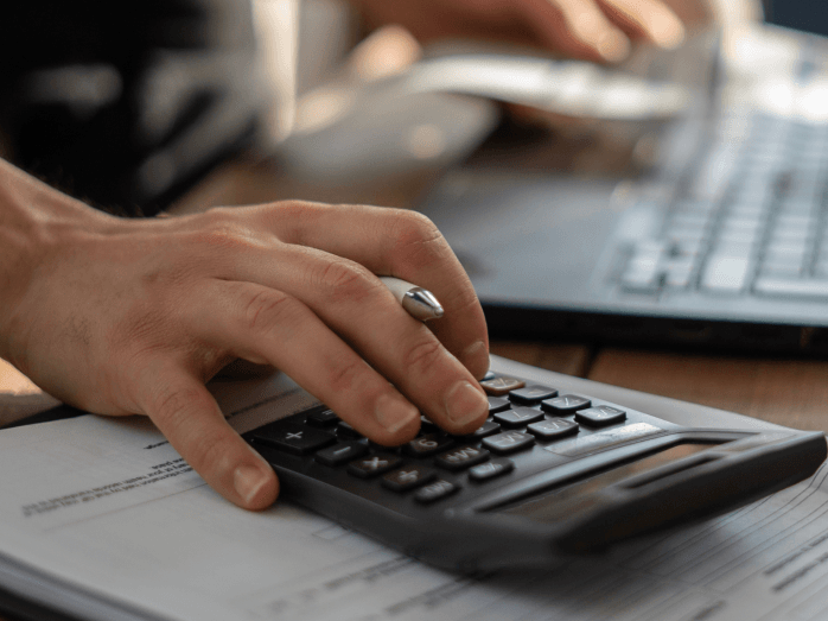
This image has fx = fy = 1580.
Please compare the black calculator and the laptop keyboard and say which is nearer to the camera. black calculator
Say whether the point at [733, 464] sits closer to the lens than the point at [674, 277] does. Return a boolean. True
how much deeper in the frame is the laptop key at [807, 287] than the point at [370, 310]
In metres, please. 0.12
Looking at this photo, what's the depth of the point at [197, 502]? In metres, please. 0.51
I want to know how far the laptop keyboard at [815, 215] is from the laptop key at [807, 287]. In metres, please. 0.10
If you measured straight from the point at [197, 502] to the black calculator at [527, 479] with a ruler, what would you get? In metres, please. 0.11
